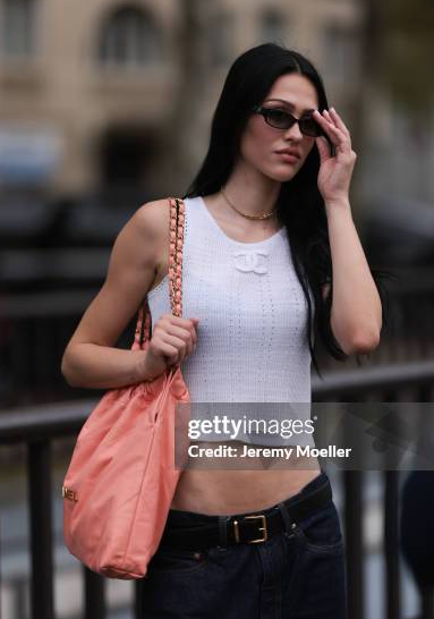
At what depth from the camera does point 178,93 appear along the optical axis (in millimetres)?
31918

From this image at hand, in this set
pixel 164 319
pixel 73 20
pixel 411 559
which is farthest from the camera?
pixel 73 20

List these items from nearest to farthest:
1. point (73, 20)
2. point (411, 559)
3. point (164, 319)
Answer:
point (164, 319) < point (411, 559) < point (73, 20)

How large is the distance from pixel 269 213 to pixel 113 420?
1.93 ft

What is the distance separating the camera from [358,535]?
868 centimetres

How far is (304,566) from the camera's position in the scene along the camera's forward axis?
530cm

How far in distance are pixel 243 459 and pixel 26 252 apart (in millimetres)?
24456

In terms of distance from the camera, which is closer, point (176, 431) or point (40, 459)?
point (176, 431)

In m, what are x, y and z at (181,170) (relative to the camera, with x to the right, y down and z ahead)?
(-0.42, -1.66, 31.35)

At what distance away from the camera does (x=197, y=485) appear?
5.18 m

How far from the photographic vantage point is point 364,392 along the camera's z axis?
856 cm

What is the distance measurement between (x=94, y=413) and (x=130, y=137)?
6007 centimetres

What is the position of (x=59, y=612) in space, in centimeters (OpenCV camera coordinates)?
(-69, 132, 1146)

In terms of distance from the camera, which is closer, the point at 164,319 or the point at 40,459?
the point at 164,319

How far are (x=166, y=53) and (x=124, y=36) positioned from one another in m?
1.27

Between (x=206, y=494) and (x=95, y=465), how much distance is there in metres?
0.24

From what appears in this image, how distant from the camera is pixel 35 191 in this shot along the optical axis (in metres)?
61.8

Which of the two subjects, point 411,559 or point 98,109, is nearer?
point 411,559

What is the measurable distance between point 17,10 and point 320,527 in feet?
186

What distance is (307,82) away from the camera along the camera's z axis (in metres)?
5.27

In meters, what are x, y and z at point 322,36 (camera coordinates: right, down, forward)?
(2.87, -7.43, 71.66)

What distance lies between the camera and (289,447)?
5339 mm

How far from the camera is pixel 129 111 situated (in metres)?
64.0
